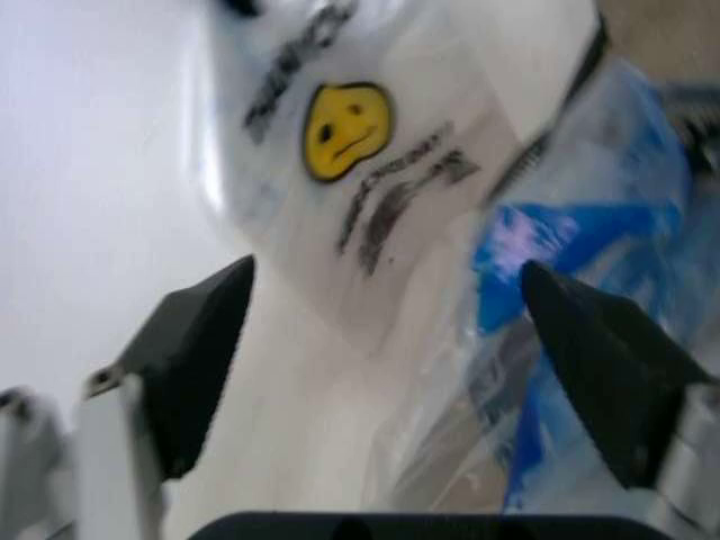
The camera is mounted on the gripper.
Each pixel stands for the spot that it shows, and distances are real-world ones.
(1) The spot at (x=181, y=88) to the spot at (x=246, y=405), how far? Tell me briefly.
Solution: 272 mm or so.
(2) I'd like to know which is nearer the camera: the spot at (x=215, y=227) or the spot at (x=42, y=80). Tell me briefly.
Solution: The spot at (x=42, y=80) is closer to the camera.
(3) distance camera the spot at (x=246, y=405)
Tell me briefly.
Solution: Estimated at 442 mm.
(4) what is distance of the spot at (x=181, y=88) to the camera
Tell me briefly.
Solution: I'd say 340 mm.
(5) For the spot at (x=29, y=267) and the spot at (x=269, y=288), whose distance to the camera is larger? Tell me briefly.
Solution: The spot at (x=269, y=288) is the more distant one.
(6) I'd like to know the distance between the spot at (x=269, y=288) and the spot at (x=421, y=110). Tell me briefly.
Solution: Around 228 mm, point to point.
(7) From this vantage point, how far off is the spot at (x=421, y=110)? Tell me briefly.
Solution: Estimated at 395 mm.
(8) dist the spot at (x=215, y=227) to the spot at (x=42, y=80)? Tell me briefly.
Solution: That's roughly 159 mm.
